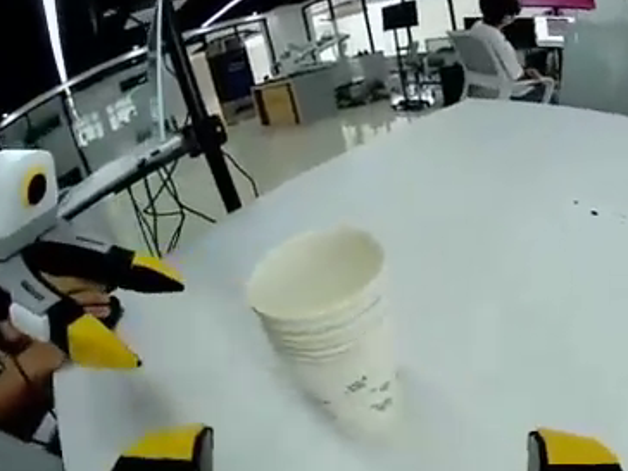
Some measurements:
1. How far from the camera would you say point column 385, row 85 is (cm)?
around 498.0cm
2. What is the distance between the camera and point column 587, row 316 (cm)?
around 22.5cm
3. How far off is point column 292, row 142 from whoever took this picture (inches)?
around 163.2in
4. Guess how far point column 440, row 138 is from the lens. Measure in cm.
around 70.2cm
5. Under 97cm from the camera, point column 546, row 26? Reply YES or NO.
NO
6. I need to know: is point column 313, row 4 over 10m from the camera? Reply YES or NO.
NO
